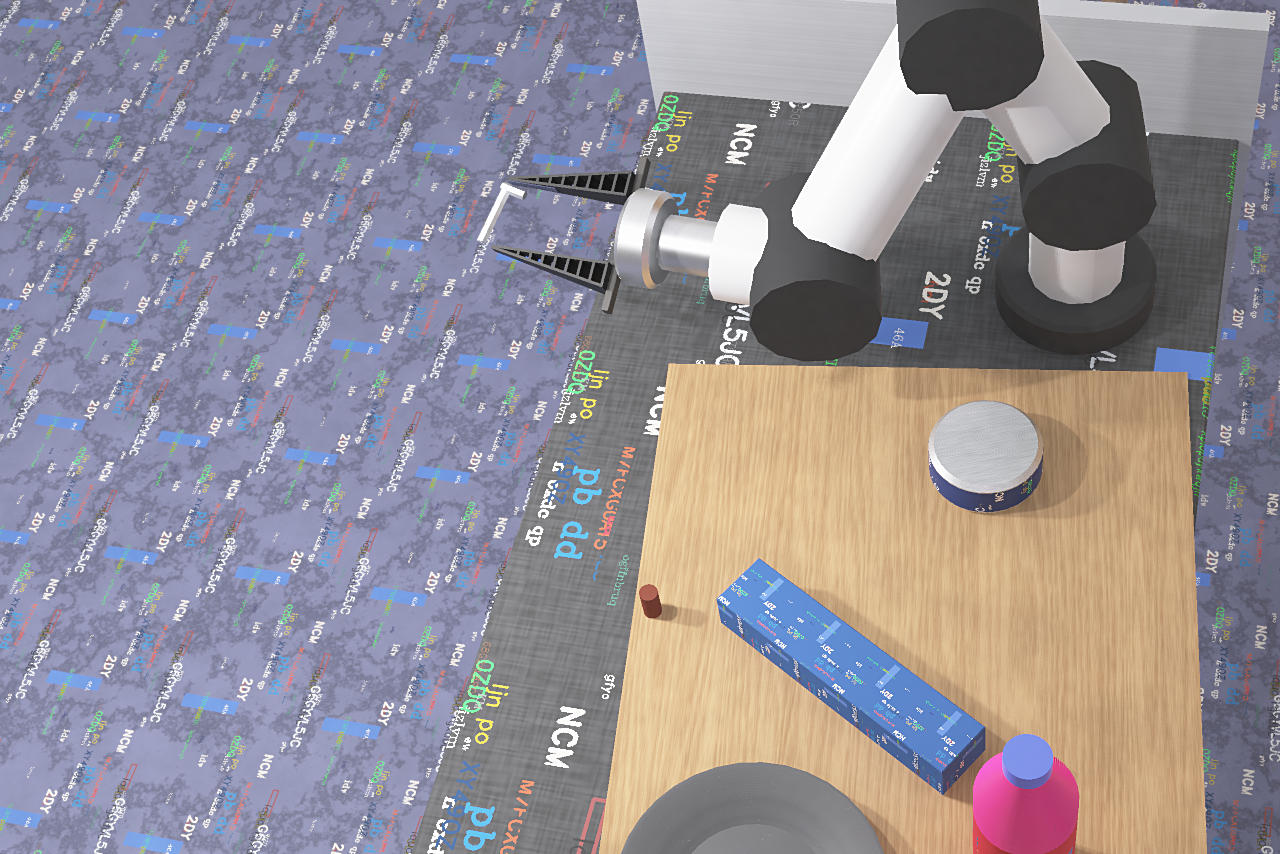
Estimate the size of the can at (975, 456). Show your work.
Real size: about 8.3 cm
Opposite edges: (929, 456), (1042, 456)
Size in pixels = 1042 - 929 = 113 px
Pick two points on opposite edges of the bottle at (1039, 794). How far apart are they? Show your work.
Real size: about 6.3 cm
Opposite edges: (973, 794), (1078, 794)
Size in pixels = 1078 - 973 = 105 px
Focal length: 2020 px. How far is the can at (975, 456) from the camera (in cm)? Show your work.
Distance from the camera = focal length * real size / size in pixels = 2020 * 8.3 / 113 = 148.4 cm
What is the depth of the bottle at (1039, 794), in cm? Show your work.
Distance from the camera = focal length * real size / size in pixels = 2020 * 6.3 / 105 = 121.2 cm
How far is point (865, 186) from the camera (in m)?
1.42
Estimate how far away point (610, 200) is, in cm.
155.7
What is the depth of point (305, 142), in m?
2.72
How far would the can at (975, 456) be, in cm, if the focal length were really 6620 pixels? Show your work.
Distance from the camera = focal length * real size / size in pixels = 6620 * 8.3 / 113 = 486.2 cm
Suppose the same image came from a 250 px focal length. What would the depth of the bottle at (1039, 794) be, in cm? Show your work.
Distance from the camera = focal length * real size / size in pixels = 250 * 6.3 / 105 = 15.0 cm
